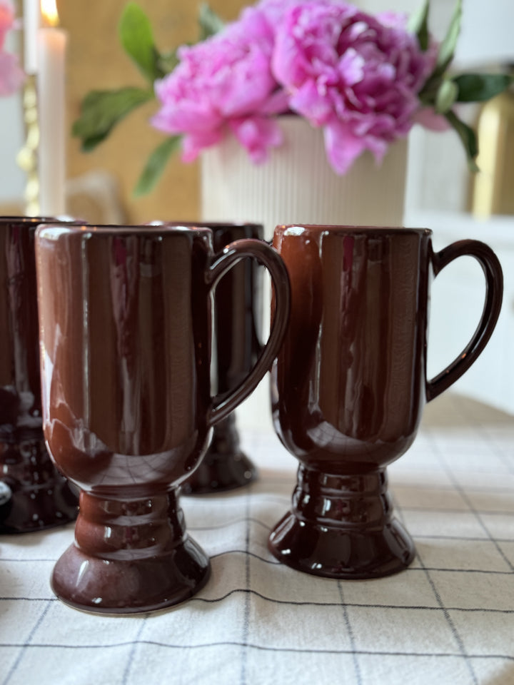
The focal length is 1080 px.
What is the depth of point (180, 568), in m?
0.440
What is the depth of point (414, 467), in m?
0.598
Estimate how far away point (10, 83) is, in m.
0.560
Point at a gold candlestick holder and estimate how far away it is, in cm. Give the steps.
Location: (31, 147)
Edges: (29, 75), (31, 215)
Size in the image = √((31 - 29)² + (215 - 75)²) = 140 px
True size ≈ 8.7 cm
Distance from the camera = focal length × true size / size in the image = 1080 × 8.7 / 140 = 67.1 cm
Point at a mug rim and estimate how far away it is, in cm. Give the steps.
Location: (121, 228)
Edges: (40, 228), (211, 231)
Size in the image = √((211 - 40)² + (231 - 228)²) = 171 px
True size ≈ 6.4 cm
Distance from the camera = focal length × true size / size in the image = 1080 × 6.4 / 171 = 40.4 cm
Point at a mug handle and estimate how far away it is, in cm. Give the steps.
Location: (276, 325)
Edges: (230, 412), (260, 241)
Size in the image = √((260 - 230)² + (412 - 241)²) = 174 px
True size ≈ 6.9 cm
Distance from the camera = focal length × true size / size in the image = 1080 × 6.9 / 174 = 42.8 cm
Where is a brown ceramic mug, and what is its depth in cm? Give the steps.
Location: (133, 400)
Edges: (122, 611), (142, 226)
Size in the image = √((142 - 122)² + (611 - 226)²) = 386 px
True size ≈ 14.9 cm
Distance from the camera = focal length × true size / size in the image = 1080 × 14.9 / 386 = 41.7 cm
